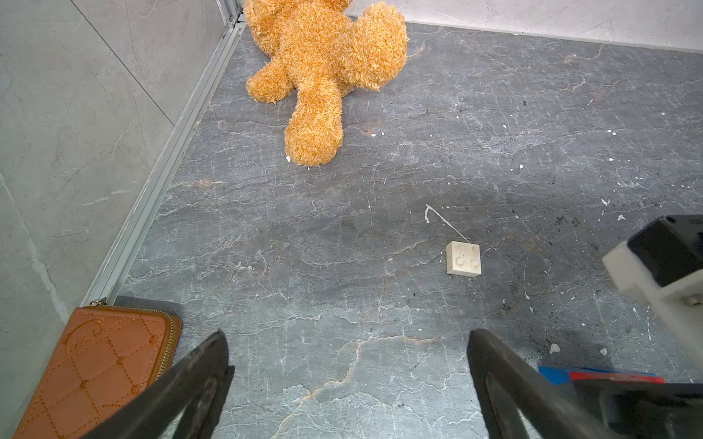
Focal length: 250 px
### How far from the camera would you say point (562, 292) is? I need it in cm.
around 28.1 cm

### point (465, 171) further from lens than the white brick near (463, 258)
yes

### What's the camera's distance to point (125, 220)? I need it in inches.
around 14.1 in

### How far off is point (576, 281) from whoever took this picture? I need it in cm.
around 28.6 cm

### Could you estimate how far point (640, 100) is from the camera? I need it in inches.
around 15.9 in

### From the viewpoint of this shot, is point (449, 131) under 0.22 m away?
no

